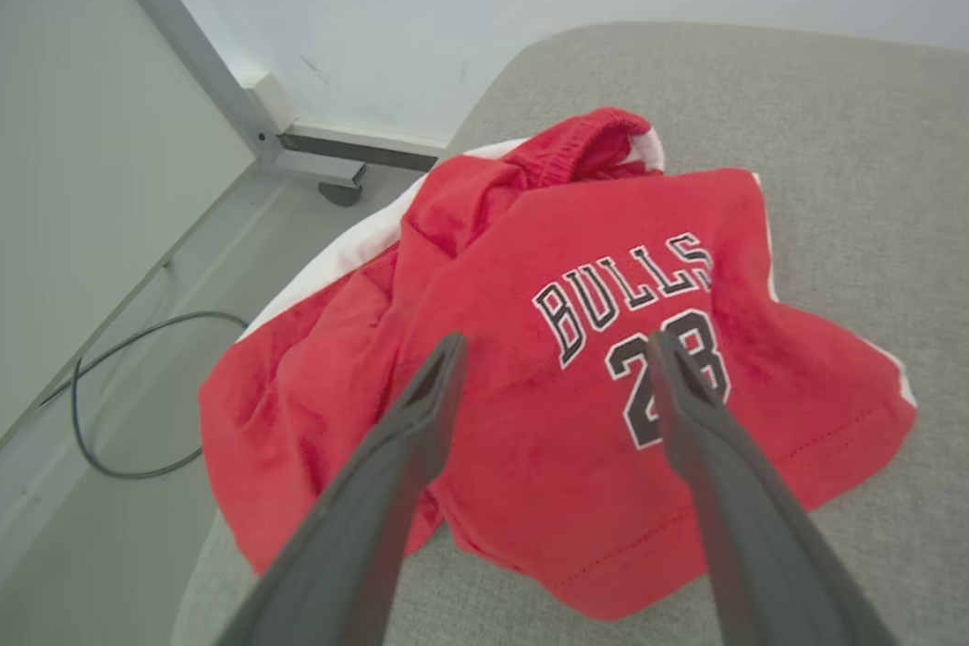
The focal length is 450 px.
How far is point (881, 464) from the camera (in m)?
0.136
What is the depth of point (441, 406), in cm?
8.6
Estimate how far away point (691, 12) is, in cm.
42.8
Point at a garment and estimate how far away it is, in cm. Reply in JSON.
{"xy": [566, 251], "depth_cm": 15.0}
